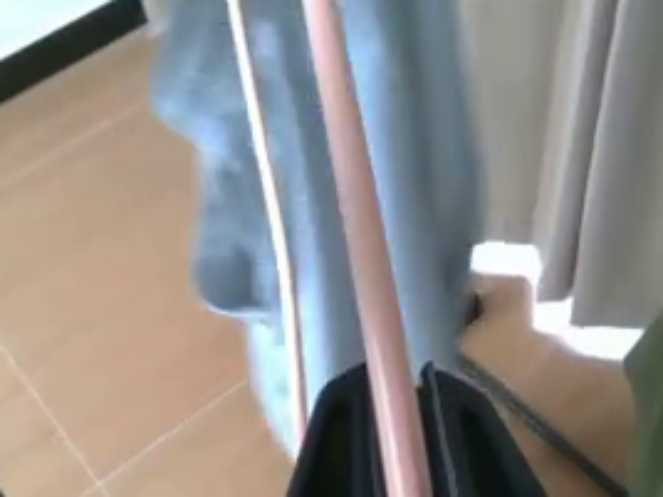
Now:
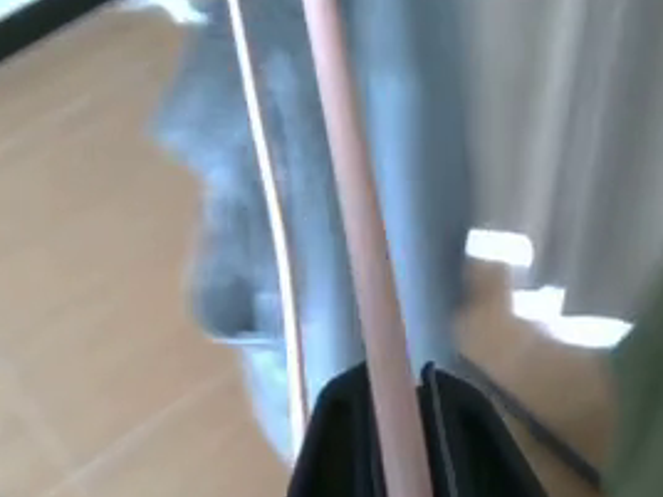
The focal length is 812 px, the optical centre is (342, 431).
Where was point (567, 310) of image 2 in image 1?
[578, 319]
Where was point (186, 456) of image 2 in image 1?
[207, 464]
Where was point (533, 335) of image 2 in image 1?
[549, 347]
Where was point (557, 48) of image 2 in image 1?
[568, 63]
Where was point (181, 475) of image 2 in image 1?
[202, 483]
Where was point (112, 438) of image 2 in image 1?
[135, 447]
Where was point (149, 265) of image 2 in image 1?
[173, 280]
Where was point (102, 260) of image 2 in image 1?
[128, 275]
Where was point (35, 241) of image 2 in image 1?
[63, 256]
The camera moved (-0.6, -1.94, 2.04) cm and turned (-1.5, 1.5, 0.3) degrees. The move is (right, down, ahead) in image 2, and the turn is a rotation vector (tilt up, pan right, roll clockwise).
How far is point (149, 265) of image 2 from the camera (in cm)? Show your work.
Match in image 1: (173, 280)
Lens distortion: small
Corrected for the turn = (173, 280) rotated by (1.5, -1.5, -0.3) degrees = (149, 258)
Shift in y = 258 - 265 = -7 px, too small to triangulate
Depth by eye ~ 144.0 cm
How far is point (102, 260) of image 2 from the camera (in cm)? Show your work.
Match in image 1: (128, 275)
Lens distortion: small
Corrected for the turn = (128, 275) rotated by (1.5, -1.5, -0.3) degrees = (103, 253)
Shift in y = 253 - 260 = -7 px, too small to triangulate
Depth by eye ~ 146.3 cm
